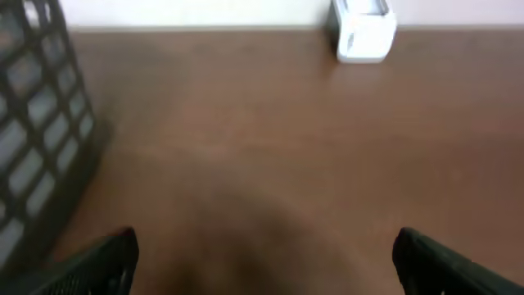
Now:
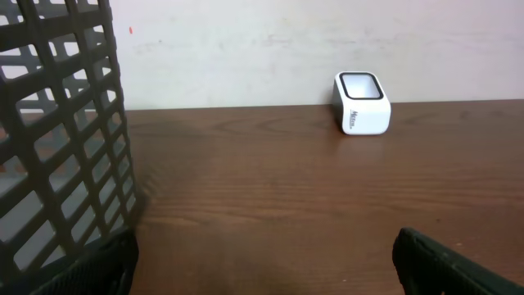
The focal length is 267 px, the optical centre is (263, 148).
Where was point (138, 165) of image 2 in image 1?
[101, 91]
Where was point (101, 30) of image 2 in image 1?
out of view
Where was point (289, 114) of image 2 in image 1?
[277, 38]
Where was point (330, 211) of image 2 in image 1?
[319, 143]
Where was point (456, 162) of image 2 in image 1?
[458, 94]
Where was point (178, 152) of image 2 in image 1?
[148, 78]
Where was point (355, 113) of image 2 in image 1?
[354, 35]
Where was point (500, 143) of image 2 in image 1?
[506, 74]
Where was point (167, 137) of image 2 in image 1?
[135, 60]
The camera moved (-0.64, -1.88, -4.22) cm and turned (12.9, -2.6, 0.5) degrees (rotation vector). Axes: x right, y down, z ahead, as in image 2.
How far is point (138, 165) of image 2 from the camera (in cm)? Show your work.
In image 1: (101, 91)
Lens distortion: small
With the camera's turn undone = (101, 91) rotated by (-12.9, 2.6, -0.5) degrees = (120, 154)
Disparity in x = 120 - 138 = -18 px
Pixels from centre = 120 - 263 = -143 px
Depth = (focal length * move right - pixels from centre * move ahead) / disparity = (267 * (-0.64) - (-143) * (-4.22)) / (-18) = (-170.88 - 603.46) / (-18) = -774.34 / (-18) = 43.0 cm
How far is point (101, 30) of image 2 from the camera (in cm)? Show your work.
In image 1: out of view, so can't triangulate
Depth: about 20.7 cm
